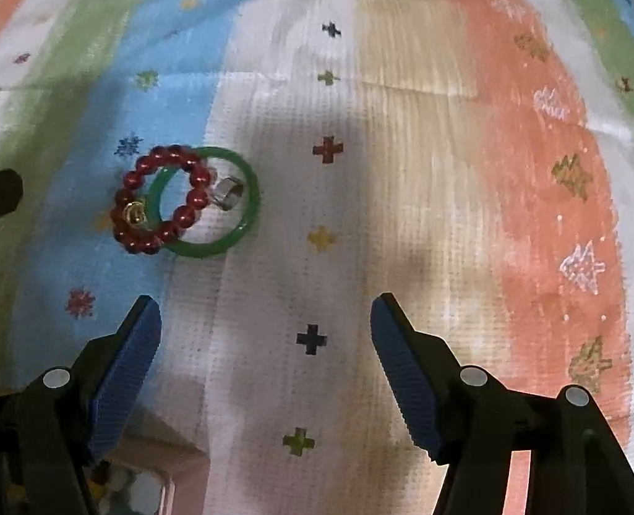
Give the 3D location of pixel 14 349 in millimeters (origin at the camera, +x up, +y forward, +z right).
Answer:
(-69, 189, -196)

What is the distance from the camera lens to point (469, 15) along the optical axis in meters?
0.285

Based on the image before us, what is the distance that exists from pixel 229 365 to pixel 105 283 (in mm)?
93

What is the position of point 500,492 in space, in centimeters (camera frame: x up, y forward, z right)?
(-4.2, 5.1, 3.3)

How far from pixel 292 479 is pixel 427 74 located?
0.925 feet

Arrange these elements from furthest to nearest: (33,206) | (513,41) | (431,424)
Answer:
(513,41), (33,206), (431,424)

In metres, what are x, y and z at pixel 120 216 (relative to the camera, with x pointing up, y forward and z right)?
(0.024, 0.220, -0.126)

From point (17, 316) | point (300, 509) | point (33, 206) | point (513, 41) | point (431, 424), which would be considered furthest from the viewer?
point (513, 41)

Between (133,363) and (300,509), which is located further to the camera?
(300,509)

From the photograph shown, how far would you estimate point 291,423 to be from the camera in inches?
7.38

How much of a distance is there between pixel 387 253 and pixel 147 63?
240 millimetres

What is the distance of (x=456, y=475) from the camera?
0.057 m

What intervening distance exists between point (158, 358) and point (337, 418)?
103 mm

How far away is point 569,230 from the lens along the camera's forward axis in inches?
8.88

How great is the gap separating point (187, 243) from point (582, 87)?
365 mm

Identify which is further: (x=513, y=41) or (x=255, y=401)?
(x=513, y=41)

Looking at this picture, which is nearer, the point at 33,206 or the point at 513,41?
the point at 33,206

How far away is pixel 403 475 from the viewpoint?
0.178 m

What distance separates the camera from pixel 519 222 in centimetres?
22.5

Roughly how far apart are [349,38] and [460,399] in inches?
10.91

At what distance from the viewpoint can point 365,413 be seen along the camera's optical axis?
0.189 m

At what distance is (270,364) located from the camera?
197 mm

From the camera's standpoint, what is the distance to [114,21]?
0.281 m
